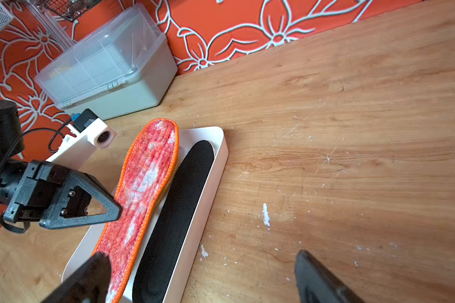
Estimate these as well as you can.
Prompt: Please say if the black insole at (176, 218) is on the left or right of the tool.
Response: left

Prompt: Advance the TCP 3 inches along its approach direction: would it remain short of the black insole at (176, 218)? (yes/no)
Response: Yes.

